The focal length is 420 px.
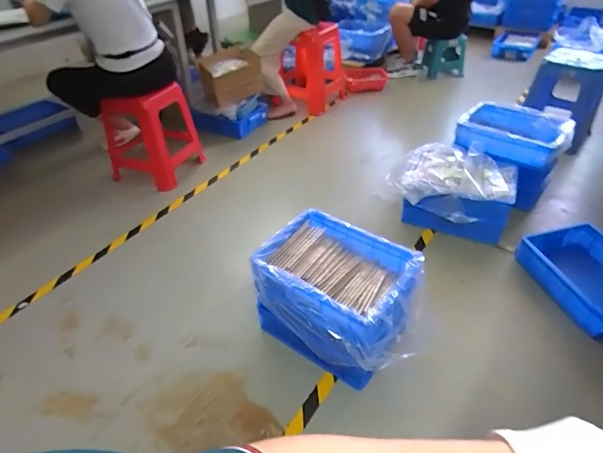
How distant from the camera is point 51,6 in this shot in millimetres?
1332

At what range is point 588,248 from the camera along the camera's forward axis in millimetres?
1476

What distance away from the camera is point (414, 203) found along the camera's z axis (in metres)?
1.57

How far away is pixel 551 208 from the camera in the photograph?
1.76 m

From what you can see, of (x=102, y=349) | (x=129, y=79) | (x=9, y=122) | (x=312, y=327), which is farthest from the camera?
(x=9, y=122)

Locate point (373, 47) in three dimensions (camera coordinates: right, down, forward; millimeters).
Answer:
(464, -1151, 2684)

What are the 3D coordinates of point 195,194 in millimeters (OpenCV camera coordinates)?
(-479, -147, 1886)

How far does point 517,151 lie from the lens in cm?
158.7

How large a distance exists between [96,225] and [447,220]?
1408 millimetres

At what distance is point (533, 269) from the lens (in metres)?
1.42

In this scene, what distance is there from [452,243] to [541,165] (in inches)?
17.75

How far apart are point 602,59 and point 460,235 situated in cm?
103.6

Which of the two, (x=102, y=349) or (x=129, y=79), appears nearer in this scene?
(x=102, y=349)

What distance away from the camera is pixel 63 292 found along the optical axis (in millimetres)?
1439

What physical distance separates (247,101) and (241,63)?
0.19 meters

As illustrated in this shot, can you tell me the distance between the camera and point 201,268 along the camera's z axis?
1562 millimetres

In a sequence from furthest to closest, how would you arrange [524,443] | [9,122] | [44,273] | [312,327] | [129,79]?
[9,122] > [129,79] > [44,273] > [312,327] > [524,443]

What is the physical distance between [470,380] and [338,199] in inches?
39.22

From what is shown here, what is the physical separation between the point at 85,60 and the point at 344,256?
1.86m

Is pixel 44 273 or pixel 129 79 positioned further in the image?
pixel 129 79

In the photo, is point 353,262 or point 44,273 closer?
point 353,262

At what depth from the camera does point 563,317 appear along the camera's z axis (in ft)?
4.55

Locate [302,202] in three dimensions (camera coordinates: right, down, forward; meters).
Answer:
(0.006, -0.106, 1.859)
